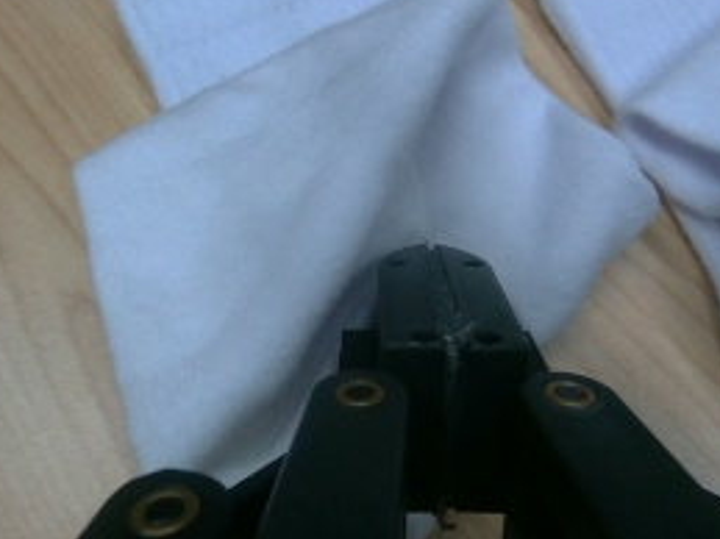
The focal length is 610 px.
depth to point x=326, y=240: 9 centimeters
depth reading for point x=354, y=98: 10 centimeters
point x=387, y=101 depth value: 10 centimeters
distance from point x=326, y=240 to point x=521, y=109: 4 centimeters
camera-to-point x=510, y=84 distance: 11 centimeters
